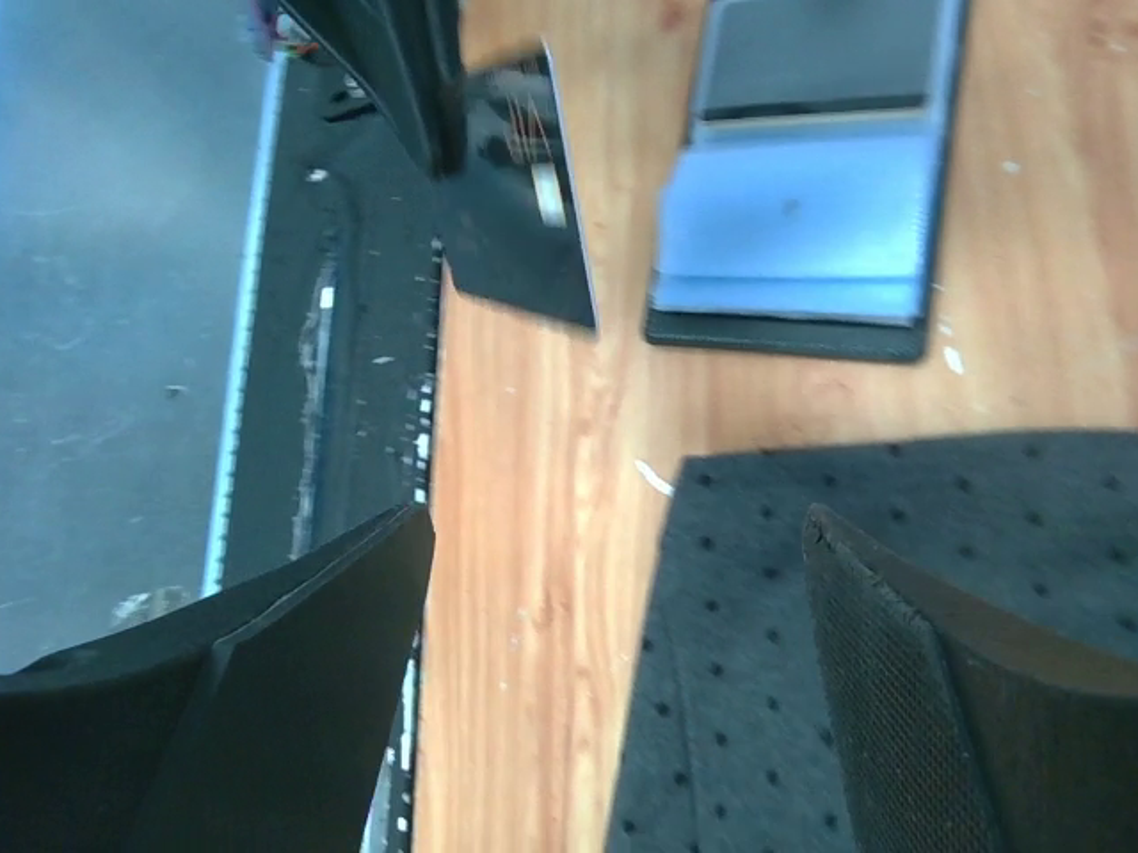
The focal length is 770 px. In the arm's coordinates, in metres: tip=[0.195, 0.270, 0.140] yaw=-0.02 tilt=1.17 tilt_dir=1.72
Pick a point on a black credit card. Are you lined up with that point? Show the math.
Black credit card: pixel (514, 214)
Where the gripper would land if lowered straight down: (753, 569)
Offset right in the picture ≈ -0.020 m
Offset up in the picture ≈ 0.069 m
Picture right, in the arm's axes = (cos(yaw), sin(yaw)) = (cos(-0.02), sin(-0.02)) = (1.000, -0.020)
Picture up, in the arm's axes = (-sin(yaw), cos(yaw)) = (0.020, 1.000)
Move = offset right × picture right + offset up × picture up = -0.020 × (1.000, -0.020) + 0.069 × (0.020, 1.000) = (-0.019, 0.069) m
Target = tip + move = (0.195, 0.270) + (-0.019, 0.069) = (0.176, 0.339) m
Length of the move = √((-0.019)² + 0.069²) = 0.072 m
Lined up (within 0.02 m)? 0.072 ≥ 0.02, so no
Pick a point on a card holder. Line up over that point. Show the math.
Card holder: pixel (799, 196)
Where the gripper would land if lowered straight down: (753, 569)
Offset right in the picture ≈ 0.022 m
Offset up in the picture ≈ 0.128 m
Picture right, in the arm's axes = (cos(yaw), sin(yaw)) = (cos(-0.02), sin(-0.02)) = (1.000, -0.020)
Picture up, in the arm's axes = (-sin(yaw), cos(yaw)) = (0.020, 1.000)
Move = offset right × picture right + offset up × picture up = 0.022 × (1.000, -0.020) + 0.128 × (0.020, 1.000) = (0.025, 0.128) m
Target = tip + move = (0.195, 0.270) + (0.025, 0.128) = (0.220, 0.398) m
Length of the move = √(0.025² + 0.128²) = 0.130 m
Lined up already (within 0.02 m)? 0.130 ≥ 0.02, so no
